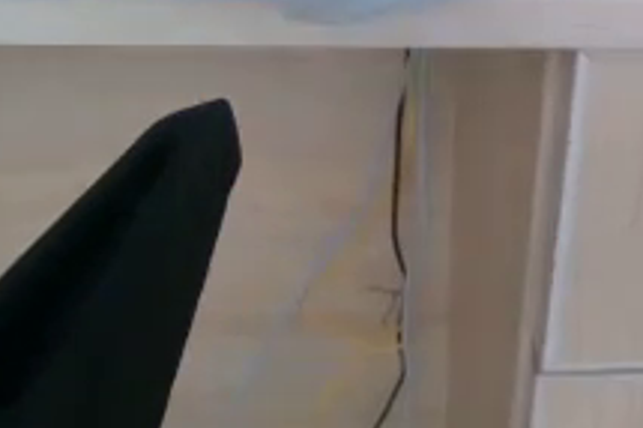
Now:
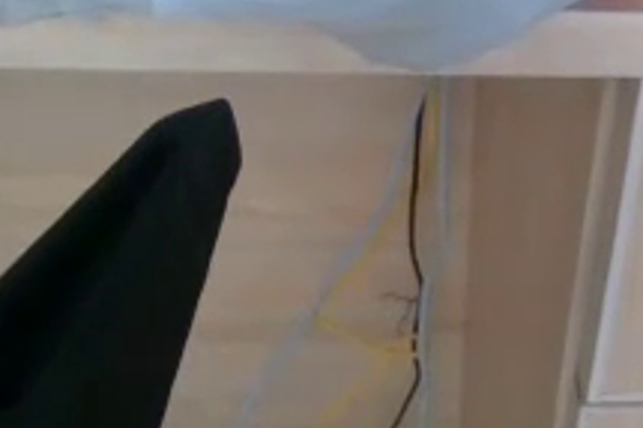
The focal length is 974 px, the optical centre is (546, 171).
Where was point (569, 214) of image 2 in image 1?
[523, 188]
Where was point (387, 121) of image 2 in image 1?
[370, 113]
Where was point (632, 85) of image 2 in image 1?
[570, 56]
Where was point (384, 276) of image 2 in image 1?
[367, 270]
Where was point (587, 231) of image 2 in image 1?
[537, 203]
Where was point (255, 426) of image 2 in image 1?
[243, 421]
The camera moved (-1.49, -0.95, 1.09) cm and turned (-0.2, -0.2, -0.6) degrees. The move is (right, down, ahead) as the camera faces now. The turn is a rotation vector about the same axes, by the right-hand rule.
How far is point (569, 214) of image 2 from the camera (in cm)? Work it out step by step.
Match in image 1: (523, 188)
Lens distortion: small
With the camera's turn undone = (523, 188) rotated by (0.2, 0.2, 0.6) degrees = (526, 184)
Disparity in x = 526 - 569 = -43 px
Pixels from centre = 526 - 546 = -20 px
Depth = (focal length · move right - pixels from centre · move ahead) / disparity = (974 · (-1.49) - (-20) · 1.09) / (-43) = (-1451.26 - (-21.8)) / (-43) = -1429.46 / (-43) = 33.2 cm
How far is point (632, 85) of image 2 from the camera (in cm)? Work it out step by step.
Match in image 1: (570, 56)
Lens distortion: small
With the camera's turn undone = (570, 56) rotated by (0.2, 0.2, 0.6) degrees = (575, 53)
Disparity in x = 575 - 632 = -57 px
Pixels from centre = 575 - 546 = 29 px
Depth = (focal length · move right - pixels from centre · move ahead) / disparity = (974 · (-1.49) - 29 · 1.09) / (-57) = (-1451.26 - 31.61) / (-57) = -1482.87 / (-57) = 26.0 cm
